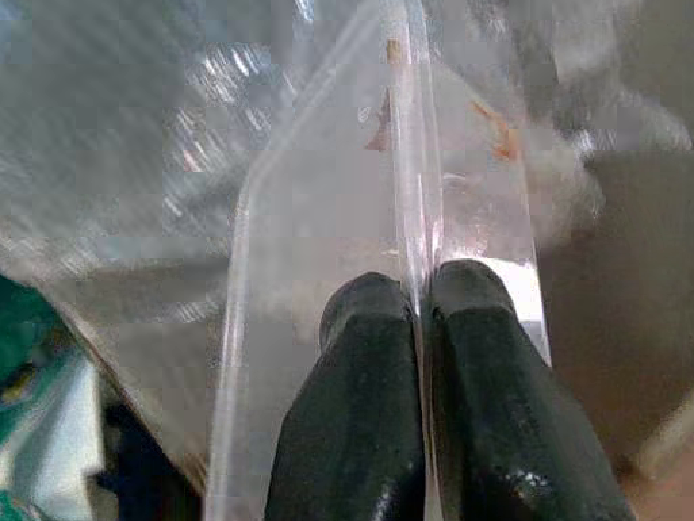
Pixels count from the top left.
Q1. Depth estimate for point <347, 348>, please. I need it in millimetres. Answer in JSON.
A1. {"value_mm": 70}

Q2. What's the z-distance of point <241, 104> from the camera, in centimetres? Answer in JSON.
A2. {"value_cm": 26}

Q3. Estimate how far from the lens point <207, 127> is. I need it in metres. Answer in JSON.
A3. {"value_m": 0.26}

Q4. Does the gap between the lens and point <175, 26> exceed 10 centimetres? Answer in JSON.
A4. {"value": true}

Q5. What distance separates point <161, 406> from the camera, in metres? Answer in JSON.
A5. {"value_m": 0.34}

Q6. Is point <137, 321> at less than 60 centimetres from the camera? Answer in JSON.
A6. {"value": true}

